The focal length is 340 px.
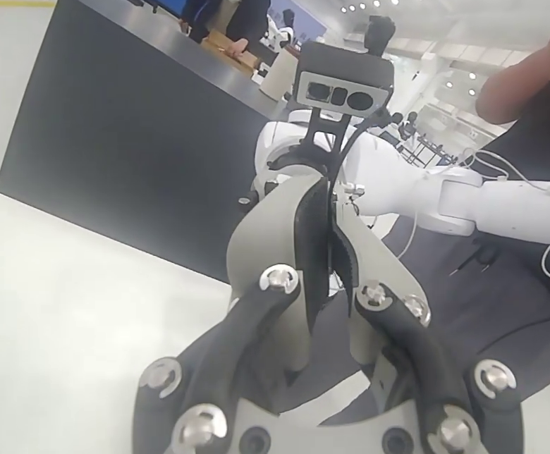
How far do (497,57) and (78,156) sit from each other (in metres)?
6.267

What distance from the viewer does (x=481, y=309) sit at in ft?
1.713

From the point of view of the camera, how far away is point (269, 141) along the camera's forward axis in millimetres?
381

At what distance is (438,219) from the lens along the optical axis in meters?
0.487

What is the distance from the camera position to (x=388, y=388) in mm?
82

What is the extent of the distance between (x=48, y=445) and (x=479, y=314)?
58.3 centimetres

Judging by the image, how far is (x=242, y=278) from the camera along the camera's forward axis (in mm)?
107

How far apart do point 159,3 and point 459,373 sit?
591.3 centimetres

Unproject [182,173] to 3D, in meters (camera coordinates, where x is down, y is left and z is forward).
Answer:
(-0.123, 0.209, 0.812)

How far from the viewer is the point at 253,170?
81.8cm

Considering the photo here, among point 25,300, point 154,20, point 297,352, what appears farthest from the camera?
point 154,20

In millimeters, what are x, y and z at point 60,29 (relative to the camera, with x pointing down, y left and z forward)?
(-366, 398, 654)

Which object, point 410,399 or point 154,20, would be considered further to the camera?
point 154,20

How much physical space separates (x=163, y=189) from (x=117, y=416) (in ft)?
1.758

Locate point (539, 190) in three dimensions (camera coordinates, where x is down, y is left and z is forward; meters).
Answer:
(-0.049, -0.361, 0.409)

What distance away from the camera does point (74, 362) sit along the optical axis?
0.414 meters

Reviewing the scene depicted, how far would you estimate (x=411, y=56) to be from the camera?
5456mm

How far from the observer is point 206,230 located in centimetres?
90.0

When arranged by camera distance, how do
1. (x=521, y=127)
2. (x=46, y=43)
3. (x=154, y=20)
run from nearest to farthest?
(x=521, y=127)
(x=46, y=43)
(x=154, y=20)

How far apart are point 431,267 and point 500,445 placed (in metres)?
0.603

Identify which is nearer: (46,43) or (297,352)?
(297,352)

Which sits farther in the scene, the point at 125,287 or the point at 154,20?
the point at 154,20

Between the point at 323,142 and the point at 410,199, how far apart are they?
24.3cm
